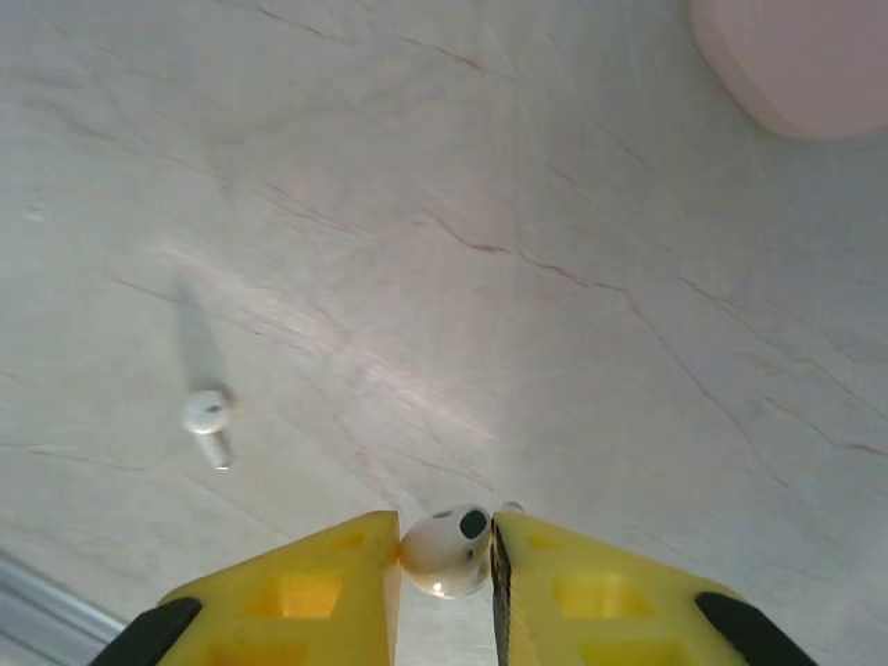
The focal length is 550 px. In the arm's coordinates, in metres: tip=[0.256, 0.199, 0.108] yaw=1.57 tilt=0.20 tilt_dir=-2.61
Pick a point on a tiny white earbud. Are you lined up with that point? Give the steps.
Tiny white earbud: at (208, 410)
Going straight down, the gripper lands at: (446, 540)
Gap right in the image ≈ -0.098 m
Gap up in the image ≈ -0.022 m, ignoring height (the point only appears above the landing spot because of the viewpoint)
Image right, in the arm's axes = (cos(yaw), sin(yaw)) = (cos(1.57), sin(1.57)) = (0.001, 1.000)
Image up, in the arm's axes = (-sin(yaw), cos(yaw)) = (-1.000, 0.001)
Move = gap right × image right + gap up × image up = -0.098 × (0.001, 1.000) + (-0.022) × (-1.000, 0.001) = (0.022, -0.098) m
Target = tip + move = (0.256, 0.199) + (0.022, -0.098) = (0.278, 0.101) m
Distance to move = √(0.022² + (-0.098)²) = 0.100 m
Lined up (within 0.02 m)? 0.100 ≥ 0.02, so no
